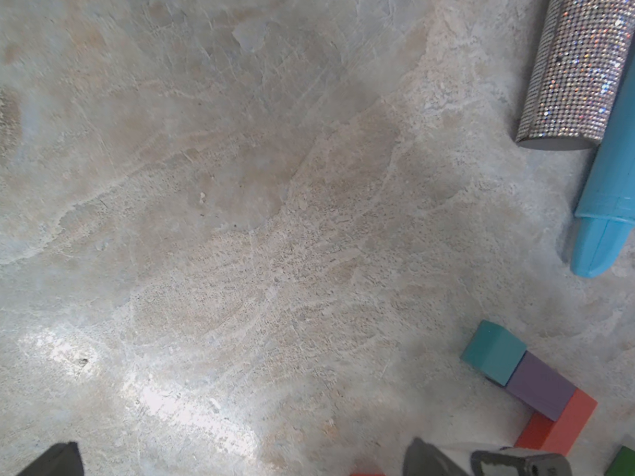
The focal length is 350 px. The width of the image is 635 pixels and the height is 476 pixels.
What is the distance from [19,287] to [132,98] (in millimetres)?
100

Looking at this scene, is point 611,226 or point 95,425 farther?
point 611,226

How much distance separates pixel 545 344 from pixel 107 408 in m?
0.300

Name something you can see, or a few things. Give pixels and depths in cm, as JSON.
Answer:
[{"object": "teal-purple-red run", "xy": [542, 385], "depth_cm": 27.3}]

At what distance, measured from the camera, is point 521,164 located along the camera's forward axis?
0.850 feet

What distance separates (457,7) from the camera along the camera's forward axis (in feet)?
0.734

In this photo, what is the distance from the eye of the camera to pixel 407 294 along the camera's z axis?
0.235m

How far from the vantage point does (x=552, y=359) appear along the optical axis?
297 millimetres

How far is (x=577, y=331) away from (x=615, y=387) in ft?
0.230

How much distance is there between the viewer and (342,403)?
0.736 ft

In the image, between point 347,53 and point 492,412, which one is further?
point 492,412

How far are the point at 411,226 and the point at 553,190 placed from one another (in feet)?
0.362

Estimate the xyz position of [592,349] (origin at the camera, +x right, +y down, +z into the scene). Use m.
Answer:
(0.205, 0.081, 0.314)

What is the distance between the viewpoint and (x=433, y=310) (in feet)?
0.803

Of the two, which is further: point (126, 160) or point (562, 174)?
point (562, 174)

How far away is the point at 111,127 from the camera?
5.95 inches

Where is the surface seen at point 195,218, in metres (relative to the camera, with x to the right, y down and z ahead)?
(-0.063, -0.009, 0.172)

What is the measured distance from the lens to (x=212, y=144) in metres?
0.172
